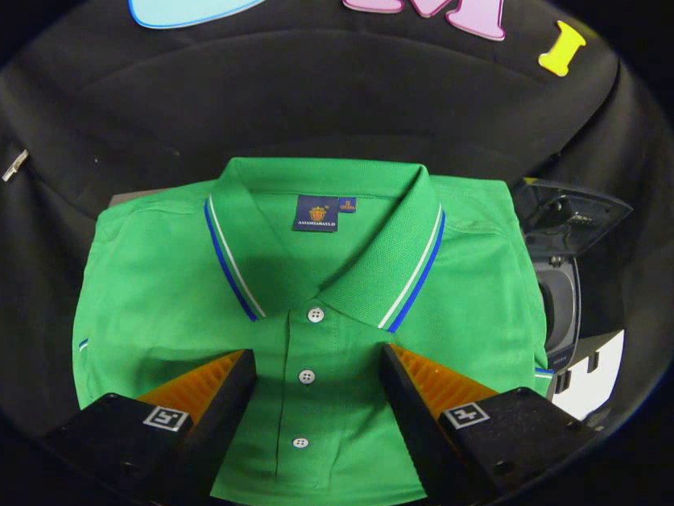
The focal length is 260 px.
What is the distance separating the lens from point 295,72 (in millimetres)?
423

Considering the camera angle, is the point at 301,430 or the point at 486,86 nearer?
the point at 301,430

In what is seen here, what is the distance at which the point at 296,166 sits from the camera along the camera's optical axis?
188mm

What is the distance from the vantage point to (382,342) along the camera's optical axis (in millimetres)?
145

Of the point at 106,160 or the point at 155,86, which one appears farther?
the point at 106,160

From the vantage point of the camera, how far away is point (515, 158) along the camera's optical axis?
0.723 metres

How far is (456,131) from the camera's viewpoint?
2.041 ft

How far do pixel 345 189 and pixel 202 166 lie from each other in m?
0.622

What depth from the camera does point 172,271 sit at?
0.545ft

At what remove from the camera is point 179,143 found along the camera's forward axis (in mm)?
536

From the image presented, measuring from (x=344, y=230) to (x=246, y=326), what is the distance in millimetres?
98

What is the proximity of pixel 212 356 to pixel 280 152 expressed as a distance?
0.638 meters

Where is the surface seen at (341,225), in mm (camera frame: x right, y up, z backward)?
(3, 22, -183)

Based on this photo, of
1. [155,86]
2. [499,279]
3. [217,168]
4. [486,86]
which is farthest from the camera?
[217,168]

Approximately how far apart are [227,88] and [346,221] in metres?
0.508

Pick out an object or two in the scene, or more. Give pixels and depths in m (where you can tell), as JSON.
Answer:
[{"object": "collar", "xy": [325, 247], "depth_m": 0.175}, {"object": "small metal clip", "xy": [14, 166]}, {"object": "dark label", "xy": [315, 212], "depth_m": 0.187}]

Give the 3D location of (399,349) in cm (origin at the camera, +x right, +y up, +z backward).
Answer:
(3.5, -6.1, -13.4)

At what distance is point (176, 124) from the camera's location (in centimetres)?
47.6
